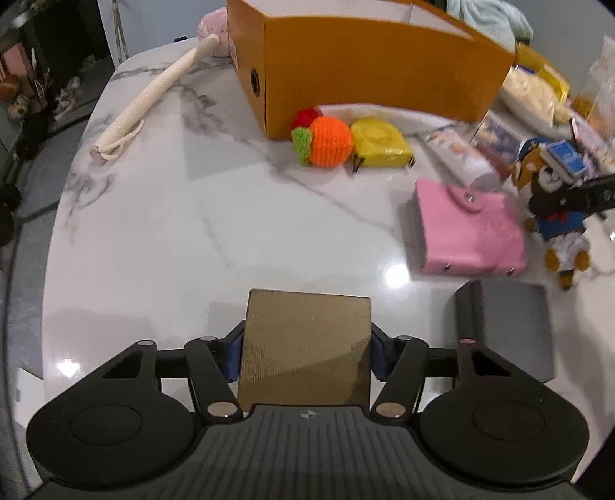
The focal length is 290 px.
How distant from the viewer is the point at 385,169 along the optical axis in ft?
0.79

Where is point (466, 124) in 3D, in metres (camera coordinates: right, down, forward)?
(0.202, -0.170, 0.298)

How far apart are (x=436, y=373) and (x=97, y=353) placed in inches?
7.87

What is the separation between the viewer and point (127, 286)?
0.17m

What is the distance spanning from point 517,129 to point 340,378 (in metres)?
0.45

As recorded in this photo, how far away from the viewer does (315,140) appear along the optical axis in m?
0.20

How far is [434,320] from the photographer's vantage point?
0.18 m

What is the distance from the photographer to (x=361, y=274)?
192 mm

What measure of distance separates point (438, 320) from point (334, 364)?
0.10 metres

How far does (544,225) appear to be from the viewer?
182mm

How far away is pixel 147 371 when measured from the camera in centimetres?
7.2

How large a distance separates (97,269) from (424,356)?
8.66 inches

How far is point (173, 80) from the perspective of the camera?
10.48 inches

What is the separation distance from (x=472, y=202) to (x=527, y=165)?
71mm

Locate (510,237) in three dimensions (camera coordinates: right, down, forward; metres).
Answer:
(0.164, -0.016, 0.190)

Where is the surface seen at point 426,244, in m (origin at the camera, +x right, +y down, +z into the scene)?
(0.081, -0.009, 0.184)

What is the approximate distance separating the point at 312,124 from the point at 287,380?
18.2cm

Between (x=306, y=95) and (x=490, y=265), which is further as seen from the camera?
(x=306, y=95)

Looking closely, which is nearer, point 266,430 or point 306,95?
point 266,430

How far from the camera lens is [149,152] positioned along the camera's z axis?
0.23 meters

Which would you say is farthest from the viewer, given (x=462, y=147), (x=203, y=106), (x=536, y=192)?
(x=203, y=106)

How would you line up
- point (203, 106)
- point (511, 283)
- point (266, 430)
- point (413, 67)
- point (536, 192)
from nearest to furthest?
point (266, 430) < point (511, 283) < point (536, 192) < point (413, 67) < point (203, 106)

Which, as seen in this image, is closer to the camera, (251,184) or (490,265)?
(490,265)
